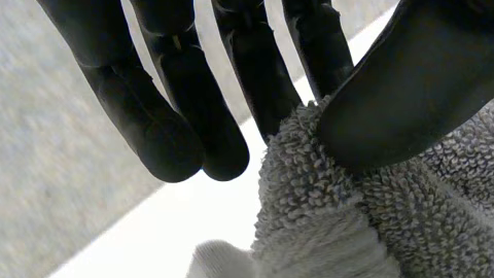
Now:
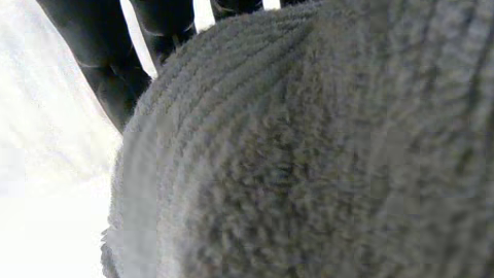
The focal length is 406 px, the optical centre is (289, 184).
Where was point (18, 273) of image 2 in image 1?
[136, 264]
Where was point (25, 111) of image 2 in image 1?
[98, 122]
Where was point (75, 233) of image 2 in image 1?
[175, 217]
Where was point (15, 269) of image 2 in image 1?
[133, 261]
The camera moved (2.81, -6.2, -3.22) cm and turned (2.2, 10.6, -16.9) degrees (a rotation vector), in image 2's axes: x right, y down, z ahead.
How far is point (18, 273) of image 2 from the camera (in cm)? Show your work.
Match in image 1: (136, 264)
Lens distortion: small
With the camera's turn undone = (136, 264) rotated by (-2.2, -10.6, 16.9) degrees = (21, 224)
Parallax in y = 224 - 273 = -49 px
Pixels from centre = 224 - 184 = 40 px
Depth = (focal length * move down - pixels from centre * move ahead) / parallax = (406 * (-6.2) - 40 * (-3.22)) / (-49) = (-2517.2 - (-128.8)) / (-49) = -2388.4 / (-49) = 48.7 cm
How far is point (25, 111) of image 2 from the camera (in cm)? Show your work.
Match in image 1: (98, 122)
Lens distortion: small
With the camera's turn undone = (98, 122) rotated by (-2.2, -10.6, 16.9) degrees = (28, 62)
Parallax in y = 62 - 111 = -49 px
Pixels from centre = 62 - 184 = -122 px
Depth = (focal length * move down - pixels from centre * move ahead) / parallax = (406 * (-6.2) - (-122) * (-3.22)) / (-49) = (-2517.2 - 392.84) / (-49) = -2910.04 / (-49) = 59.4 cm
